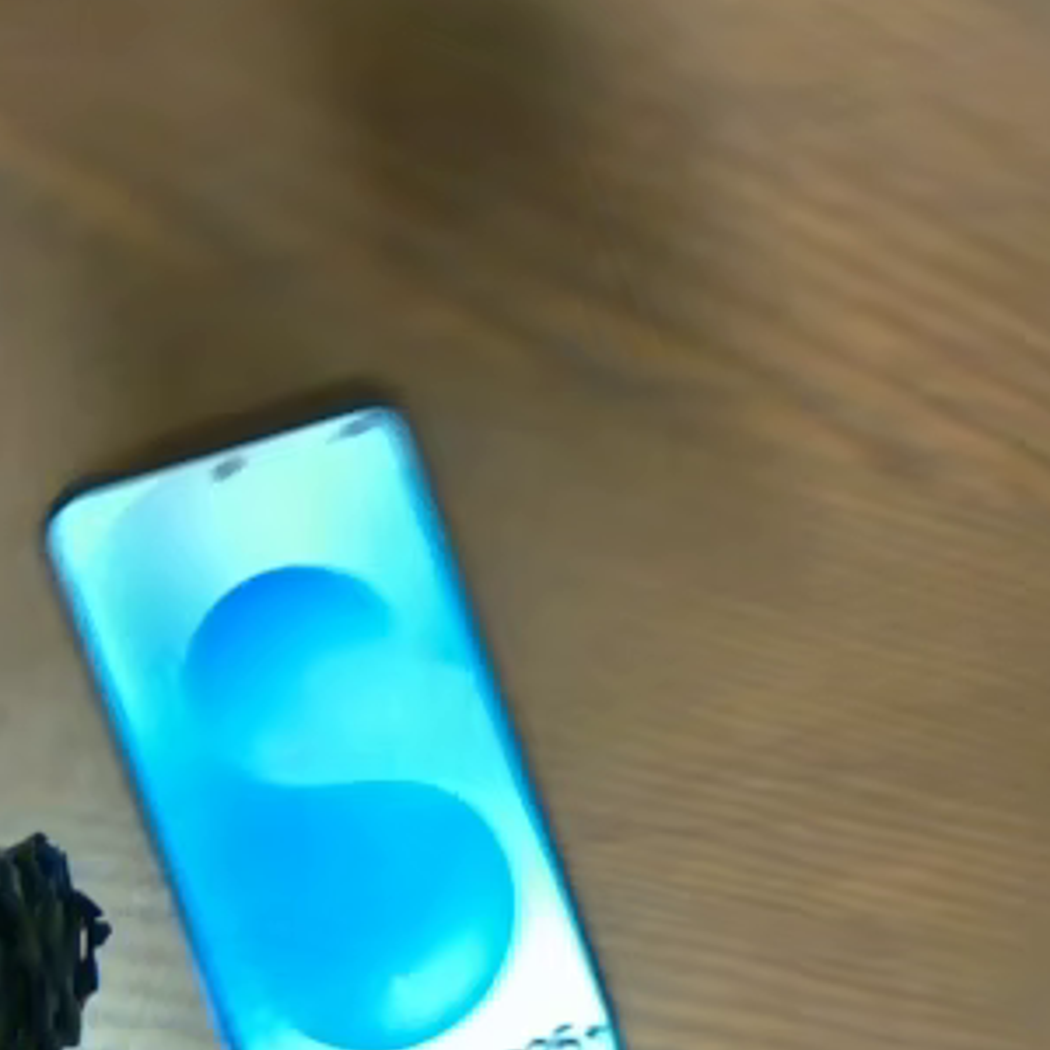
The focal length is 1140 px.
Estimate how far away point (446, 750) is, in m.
0.24
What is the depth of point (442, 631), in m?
0.24
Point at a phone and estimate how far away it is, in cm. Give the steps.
Pixel: (253, 561)
Edges: (164, 863), (514, 741)
Size in the image = sqrt((514 - 164)^2 + (863 - 741)^2) = 371 px
Physical size ≈ 7.4 cm
Distance from the camera = focal length * physical size / size in the image = 1140 * 7.4 / 371 = 22.7 cm
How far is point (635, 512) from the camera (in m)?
0.27
